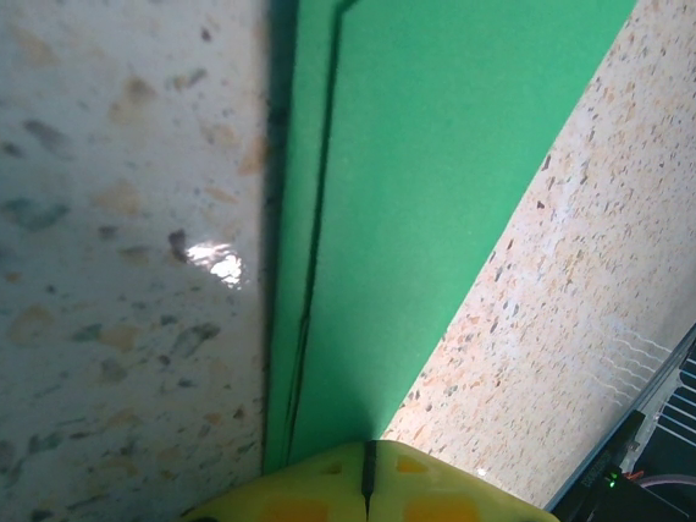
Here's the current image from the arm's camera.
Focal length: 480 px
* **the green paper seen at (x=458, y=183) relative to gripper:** 1.3 centimeters to the right, then 5.5 centimeters up, then 0.4 centimeters forward
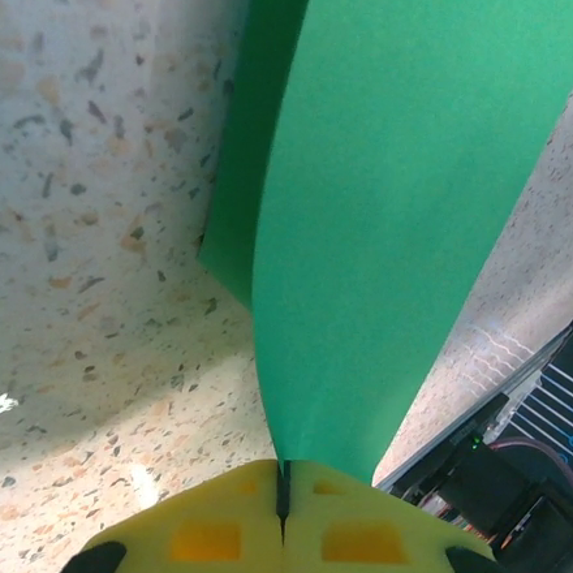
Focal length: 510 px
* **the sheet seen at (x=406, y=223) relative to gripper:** 2.6 centimeters to the right, then 3.8 centimeters up, then 3.8 centimeters forward
